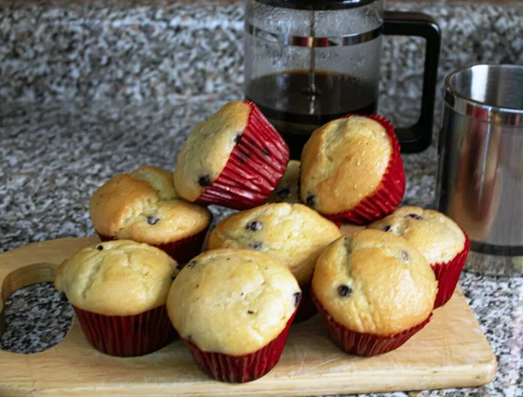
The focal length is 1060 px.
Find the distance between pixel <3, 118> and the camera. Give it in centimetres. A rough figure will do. 91
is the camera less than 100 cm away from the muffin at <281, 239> yes
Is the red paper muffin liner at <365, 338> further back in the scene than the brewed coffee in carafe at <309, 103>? no
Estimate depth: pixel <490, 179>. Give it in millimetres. 667
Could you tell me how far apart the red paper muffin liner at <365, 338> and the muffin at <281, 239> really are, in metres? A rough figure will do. 0.08
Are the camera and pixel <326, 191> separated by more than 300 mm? yes
